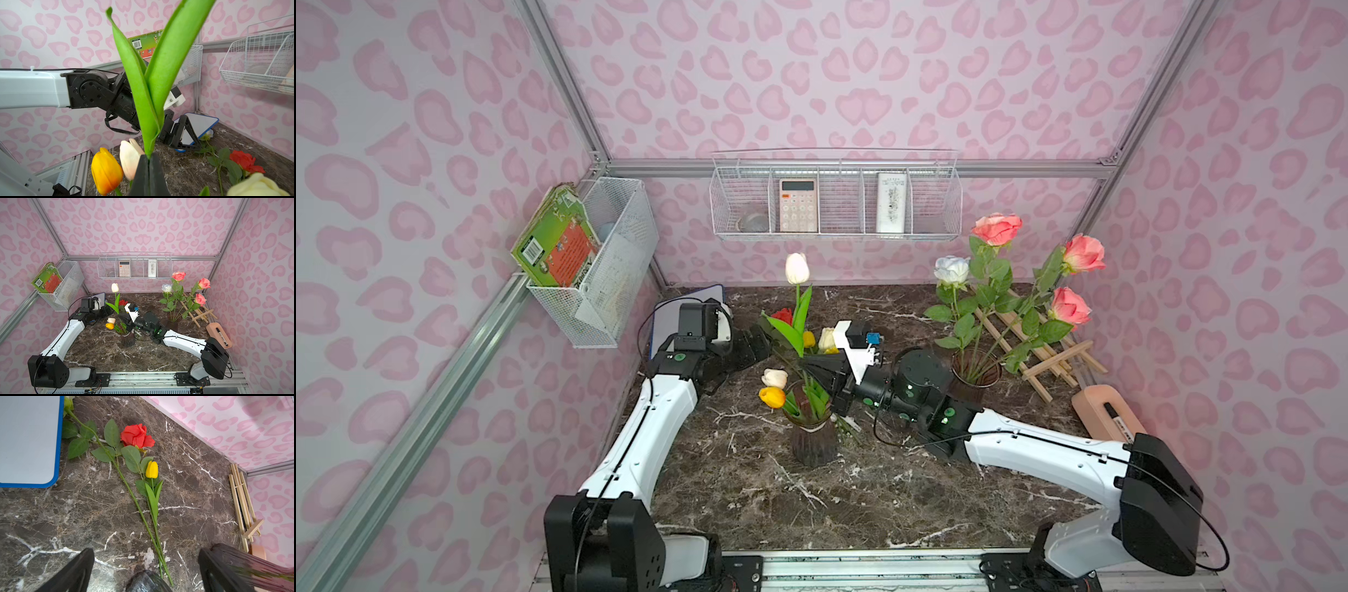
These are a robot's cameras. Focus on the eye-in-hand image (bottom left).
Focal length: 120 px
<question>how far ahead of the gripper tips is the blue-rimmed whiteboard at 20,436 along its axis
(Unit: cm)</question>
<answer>13.8 centimetres along the approach axis.</answer>
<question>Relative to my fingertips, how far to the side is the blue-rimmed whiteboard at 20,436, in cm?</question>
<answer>Looks like 20.1 centimetres left.</answer>
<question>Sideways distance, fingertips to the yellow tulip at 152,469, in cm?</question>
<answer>1.6 centimetres right, roughly.</answer>
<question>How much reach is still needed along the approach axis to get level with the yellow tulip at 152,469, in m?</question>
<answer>0.231 metres in the pointing direction.</answer>
